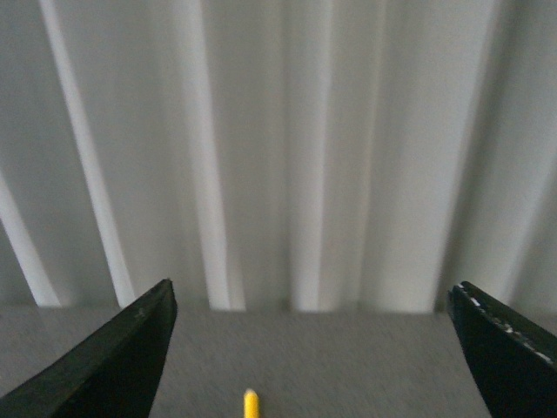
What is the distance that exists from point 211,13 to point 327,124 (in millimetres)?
184

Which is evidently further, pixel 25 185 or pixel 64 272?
pixel 64 272

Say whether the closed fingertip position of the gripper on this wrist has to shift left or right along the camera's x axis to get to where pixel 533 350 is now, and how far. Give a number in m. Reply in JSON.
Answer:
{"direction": "right", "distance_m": 0.044}

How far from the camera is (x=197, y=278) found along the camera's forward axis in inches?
24.00

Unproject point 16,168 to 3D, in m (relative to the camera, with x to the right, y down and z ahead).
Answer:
(-0.369, -0.063, 0.481)

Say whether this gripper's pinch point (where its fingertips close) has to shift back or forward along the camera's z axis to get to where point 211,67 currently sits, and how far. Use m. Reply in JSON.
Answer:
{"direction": "forward", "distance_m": 0.305}

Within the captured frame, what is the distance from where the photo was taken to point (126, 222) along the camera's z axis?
0.510 m

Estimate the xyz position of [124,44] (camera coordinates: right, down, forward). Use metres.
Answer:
(-0.190, -0.208, 0.424)

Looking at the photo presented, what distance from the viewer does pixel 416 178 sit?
48.0 centimetres

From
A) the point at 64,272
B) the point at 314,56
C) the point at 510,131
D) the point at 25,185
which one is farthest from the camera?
the point at 64,272

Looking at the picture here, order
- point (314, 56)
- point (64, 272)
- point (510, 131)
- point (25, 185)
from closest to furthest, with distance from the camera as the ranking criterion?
point (314, 56) → point (510, 131) → point (25, 185) → point (64, 272)

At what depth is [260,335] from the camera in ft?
1.736

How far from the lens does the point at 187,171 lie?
0.512m

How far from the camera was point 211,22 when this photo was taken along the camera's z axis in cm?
38.9

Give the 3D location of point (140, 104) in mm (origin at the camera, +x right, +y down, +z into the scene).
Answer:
(-186, -145, 462)

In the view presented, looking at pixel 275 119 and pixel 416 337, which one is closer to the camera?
pixel 275 119

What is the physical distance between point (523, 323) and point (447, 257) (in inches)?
20.57

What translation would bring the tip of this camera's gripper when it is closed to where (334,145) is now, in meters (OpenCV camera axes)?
(0.065, -0.111, 0.355)

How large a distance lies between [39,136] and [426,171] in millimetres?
544

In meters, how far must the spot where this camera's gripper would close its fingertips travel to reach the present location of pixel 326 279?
0.466

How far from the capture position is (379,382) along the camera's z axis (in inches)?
17.69

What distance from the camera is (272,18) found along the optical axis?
417mm

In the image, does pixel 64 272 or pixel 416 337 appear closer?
pixel 416 337

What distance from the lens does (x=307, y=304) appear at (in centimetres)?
57.8

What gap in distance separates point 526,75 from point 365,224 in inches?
11.17

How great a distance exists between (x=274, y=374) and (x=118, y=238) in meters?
0.297

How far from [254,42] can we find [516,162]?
0.384 m
